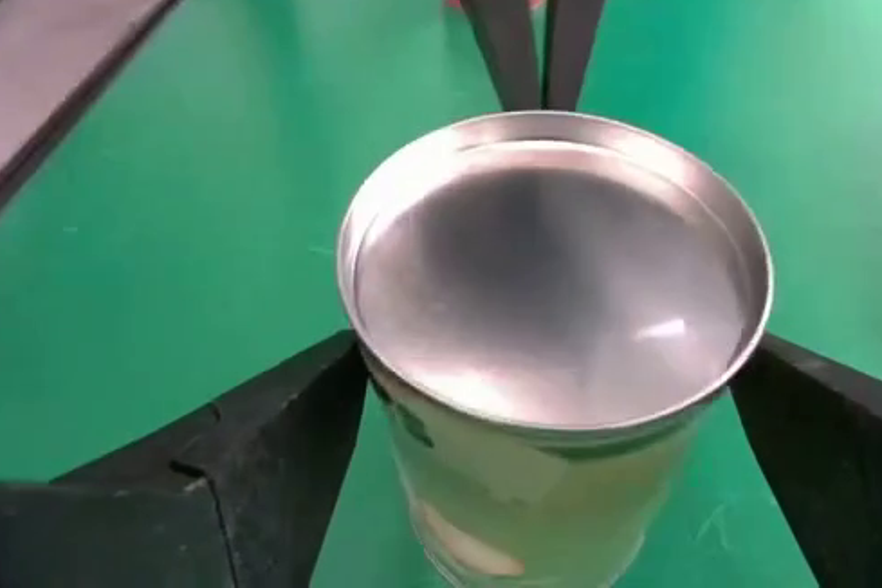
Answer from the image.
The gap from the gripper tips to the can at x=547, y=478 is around 28 millimeters.
